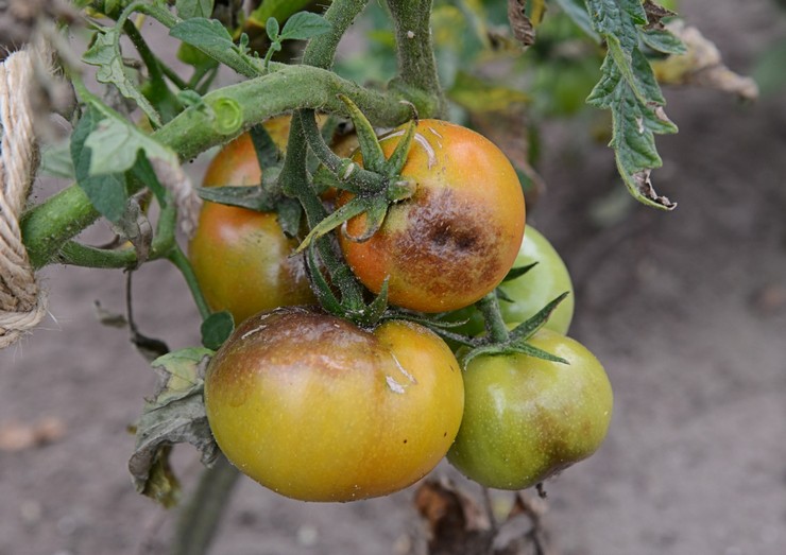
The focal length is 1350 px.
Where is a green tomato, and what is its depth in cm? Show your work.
Location: (530, 413)
Edges: (456, 466), (600, 366)
Span in the image = √((600 − 456)² + (466 − 366)²) = 175 px
Actual span ≈ 5.4 cm
Depth = focal length × actual span ÷ span in the image = 1350 × 5.4 ÷ 175 = 41.7 cm
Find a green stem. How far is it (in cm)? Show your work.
Location: (206, 136)
Edges: (24, 228), (394, 94)
Span in the image = √((394 − 24)² + (228 − 94)²) = 394 px
Actual span ≈ 10.1 cm
Depth = focal length × actual span ÷ span in the image = 1350 × 10.1 ÷ 394 = 34.6 cm
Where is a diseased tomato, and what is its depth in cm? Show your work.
Location: (332, 403)
Edges: (205, 397), (462, 410)
Span in the image = √((462 − 205)² + (410 − 397)²) = 257 px
Actual span ≈ 7.1 cm
Depth = focal length × actual span ÷ span in the image = 1350 × 7.1 ÷ 257 = 37.3 cm
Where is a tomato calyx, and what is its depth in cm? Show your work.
Location: (360, 178)
Edges: (347, 238), (370, 122)
Span in the image = √((370 − 347)² + (238 − 122)²) = 118 px
Actual span ≈ 3.2 cm
Depth = focal length × actual span ÷ span in the image = 1350 × 3.2 ÷ 118 = 36.6 cm
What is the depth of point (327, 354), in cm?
37.1
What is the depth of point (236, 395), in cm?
37.6
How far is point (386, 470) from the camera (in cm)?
37.8
